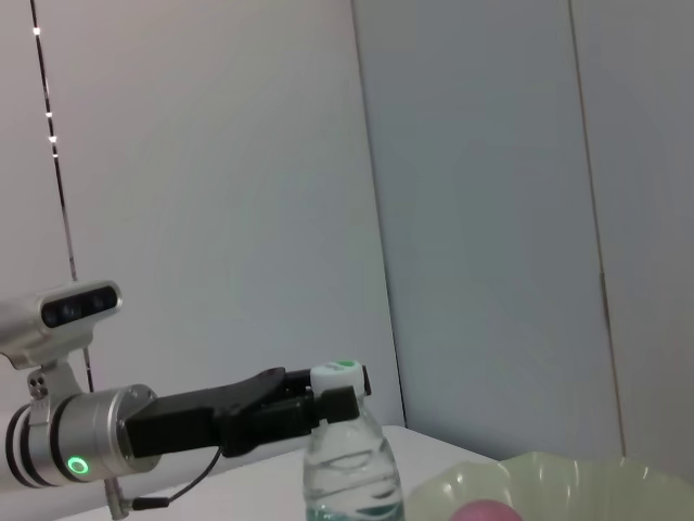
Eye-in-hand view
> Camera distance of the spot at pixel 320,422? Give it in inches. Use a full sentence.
The spot at pixel 320,422 appears at a camera distance of 15.9 in.
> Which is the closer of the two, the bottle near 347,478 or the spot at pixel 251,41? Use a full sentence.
Comparing how far the bottle near 347,478 and the spot at pixel 251,41 are from the camera, the nearer is the bottle near 347,478.
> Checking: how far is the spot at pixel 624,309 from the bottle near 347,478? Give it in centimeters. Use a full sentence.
From the spot at pixel 624,309 to the bottle near 347,478 it is 31.4 cm.
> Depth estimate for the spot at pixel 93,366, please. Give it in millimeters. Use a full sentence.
The spot at pixel 93,366 is at a depth of 783 mm.
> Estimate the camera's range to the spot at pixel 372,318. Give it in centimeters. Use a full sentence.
The camera sees the spot at pixel 372,318 at a depth of 94.2 cm.
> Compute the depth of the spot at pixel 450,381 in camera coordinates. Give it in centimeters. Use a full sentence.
From the lens, the spot at pixel 450,381 is about 84.5 cm away.
